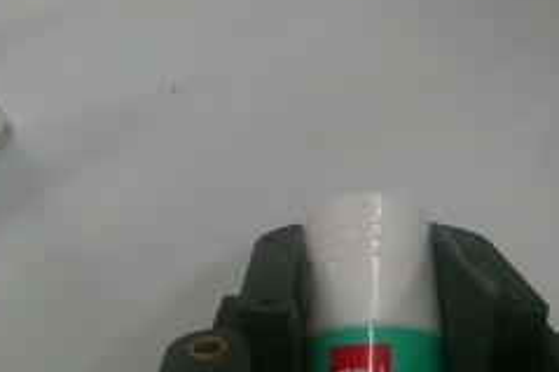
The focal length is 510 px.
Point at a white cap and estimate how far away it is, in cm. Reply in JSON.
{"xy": [373, 279], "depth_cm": 8.0}
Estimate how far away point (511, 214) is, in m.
0.131
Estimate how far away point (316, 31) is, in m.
0.164
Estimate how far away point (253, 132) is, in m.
0.142
